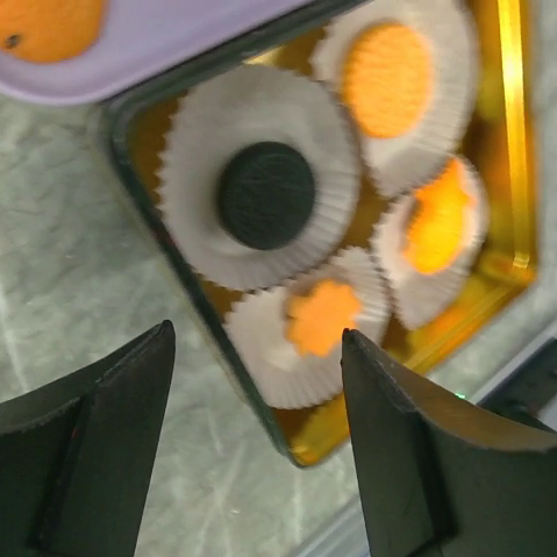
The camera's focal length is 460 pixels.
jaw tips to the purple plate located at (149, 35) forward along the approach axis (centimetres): 8.6
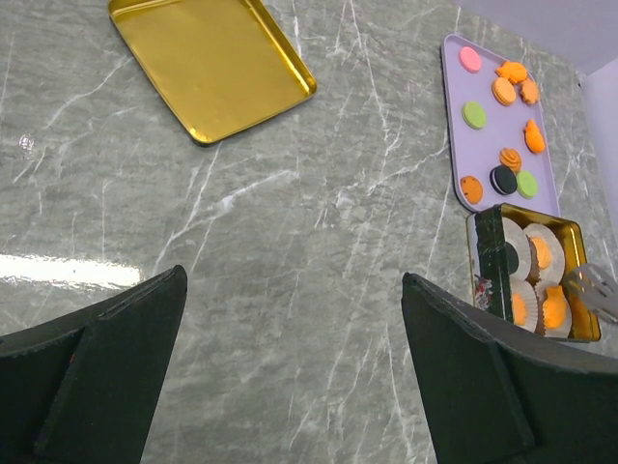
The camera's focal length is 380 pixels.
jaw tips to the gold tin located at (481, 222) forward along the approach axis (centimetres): 25.5
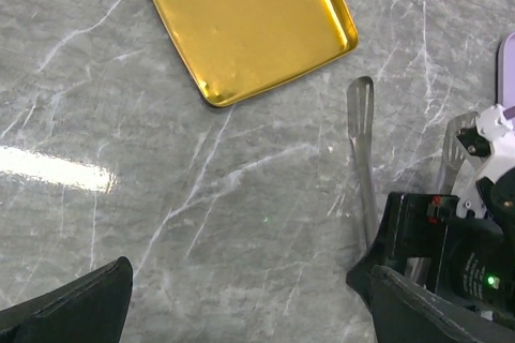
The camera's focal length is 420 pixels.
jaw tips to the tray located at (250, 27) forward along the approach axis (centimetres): 29.4
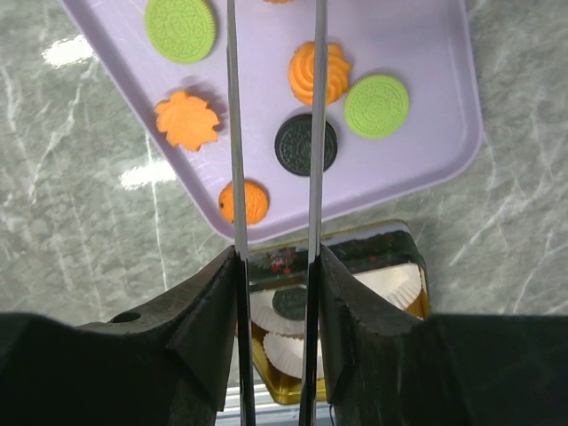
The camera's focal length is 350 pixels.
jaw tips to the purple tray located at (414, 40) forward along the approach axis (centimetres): 14.4
